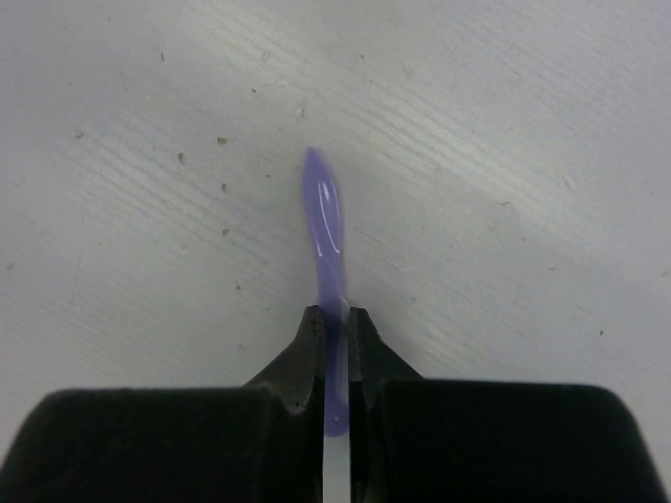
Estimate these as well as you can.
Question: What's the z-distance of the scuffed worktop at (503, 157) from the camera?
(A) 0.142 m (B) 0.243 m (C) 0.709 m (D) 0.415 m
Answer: (A)

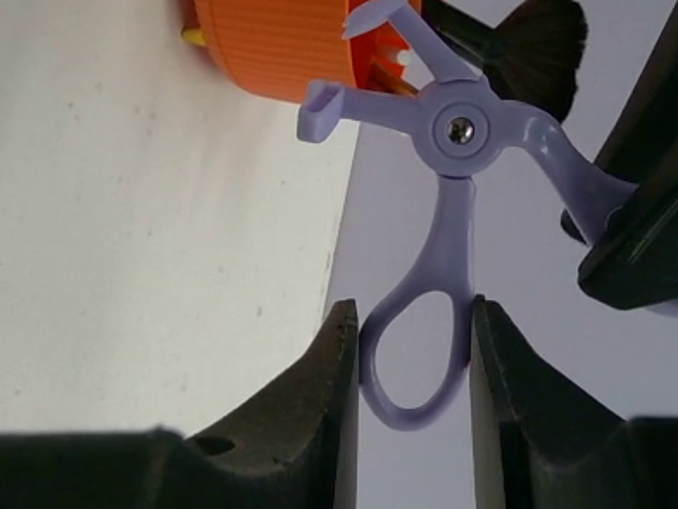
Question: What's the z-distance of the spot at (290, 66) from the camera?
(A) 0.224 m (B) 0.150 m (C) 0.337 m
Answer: (C)

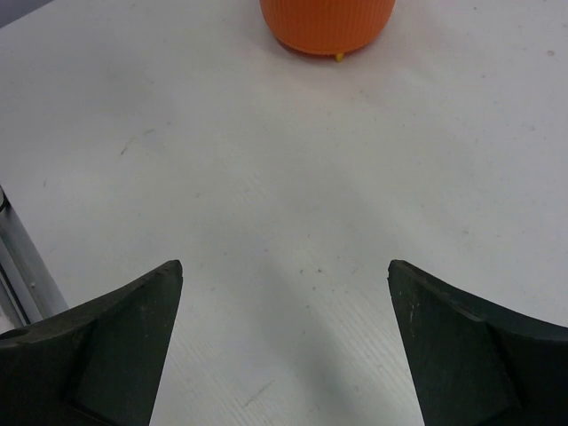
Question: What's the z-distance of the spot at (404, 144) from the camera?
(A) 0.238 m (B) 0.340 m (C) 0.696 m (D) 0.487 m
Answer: (B)

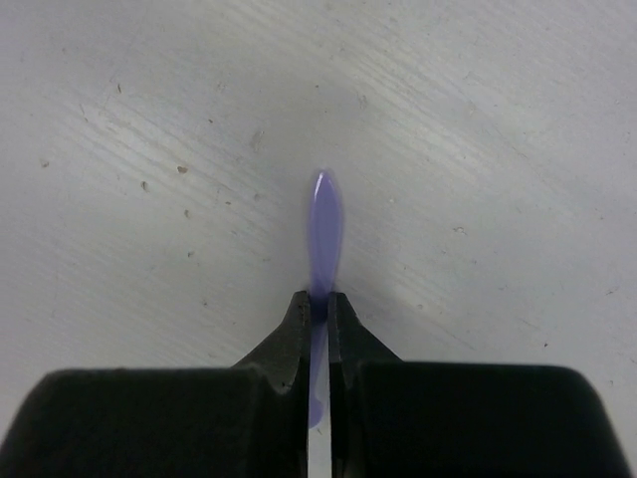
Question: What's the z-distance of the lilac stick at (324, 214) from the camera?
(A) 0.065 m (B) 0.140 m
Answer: (B)

